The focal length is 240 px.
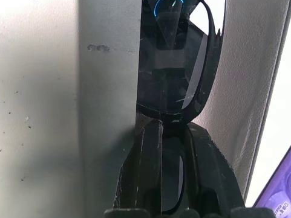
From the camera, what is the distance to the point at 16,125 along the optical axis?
4.49 inches

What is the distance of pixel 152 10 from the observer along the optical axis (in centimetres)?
10.8

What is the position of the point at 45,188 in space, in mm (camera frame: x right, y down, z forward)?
(-56, 45, 133)

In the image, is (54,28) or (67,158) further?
(67,158)

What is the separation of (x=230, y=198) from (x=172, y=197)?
0.198 feet

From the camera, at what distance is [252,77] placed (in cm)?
12.9

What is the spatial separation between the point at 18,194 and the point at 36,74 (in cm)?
6.6

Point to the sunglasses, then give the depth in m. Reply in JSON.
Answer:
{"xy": [180, 61], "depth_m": 0.114}

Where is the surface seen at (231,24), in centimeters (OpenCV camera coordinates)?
(4.9, -4.9, 13.5)

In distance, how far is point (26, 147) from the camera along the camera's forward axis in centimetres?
12.0

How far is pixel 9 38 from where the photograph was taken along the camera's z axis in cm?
10.1

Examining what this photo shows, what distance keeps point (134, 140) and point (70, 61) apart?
5.1 centimetres

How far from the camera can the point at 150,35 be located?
111mm

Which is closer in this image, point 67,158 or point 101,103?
point 101,103

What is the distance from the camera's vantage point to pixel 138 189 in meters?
0.08

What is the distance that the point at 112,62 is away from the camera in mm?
103

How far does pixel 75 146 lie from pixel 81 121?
1.5 centimetres
